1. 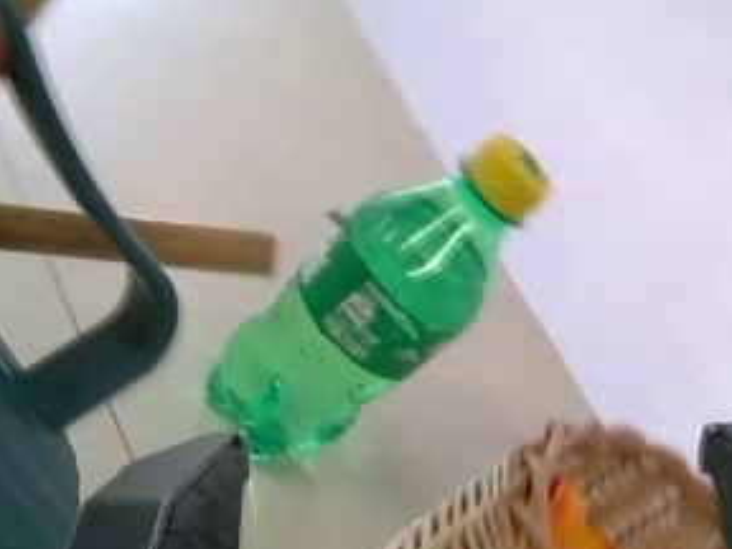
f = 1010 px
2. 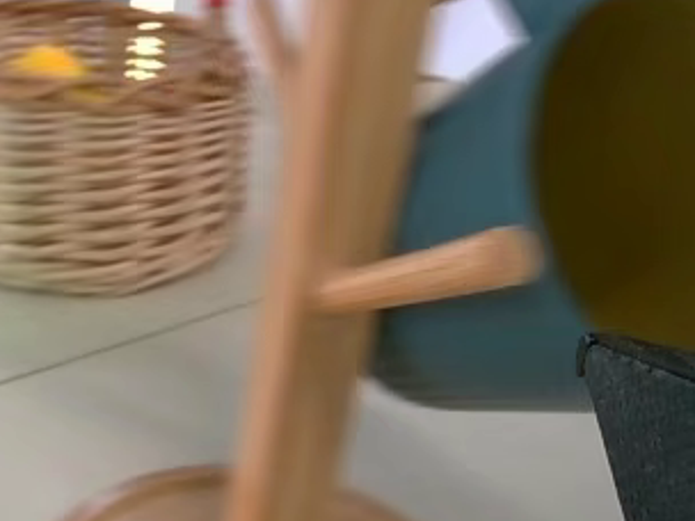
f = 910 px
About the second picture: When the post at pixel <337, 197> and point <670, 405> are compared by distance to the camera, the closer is point <670, 405>.
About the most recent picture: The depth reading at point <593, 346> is 10.6 cm.
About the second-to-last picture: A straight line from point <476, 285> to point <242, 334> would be 9.8 cm long.
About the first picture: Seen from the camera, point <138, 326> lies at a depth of 18.5 cm.
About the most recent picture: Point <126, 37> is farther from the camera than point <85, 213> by 12.1 cm.
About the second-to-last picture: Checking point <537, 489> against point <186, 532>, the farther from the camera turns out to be point <537, 489>.
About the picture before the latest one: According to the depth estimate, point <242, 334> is 40.0 cm from the camera.
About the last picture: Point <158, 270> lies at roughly 42.3 cm from the camera.
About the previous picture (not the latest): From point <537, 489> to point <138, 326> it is 18.3 cm.
